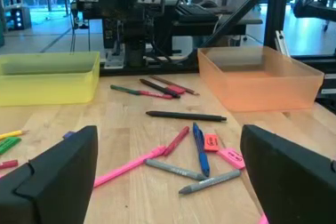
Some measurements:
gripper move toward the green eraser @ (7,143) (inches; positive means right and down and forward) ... (-9, 7, 12)
